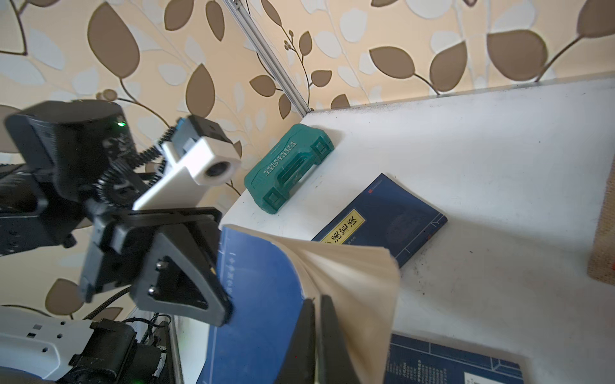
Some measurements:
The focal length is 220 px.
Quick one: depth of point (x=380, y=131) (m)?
Somewhere near 0.511 m.
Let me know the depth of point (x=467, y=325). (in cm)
That's 22.2 cm.
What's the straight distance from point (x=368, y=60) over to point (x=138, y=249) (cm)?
The distance is about 58.3 cm.
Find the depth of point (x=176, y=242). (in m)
Depth: 0.171 m.
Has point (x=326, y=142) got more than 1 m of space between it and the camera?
no
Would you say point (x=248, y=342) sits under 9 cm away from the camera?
no
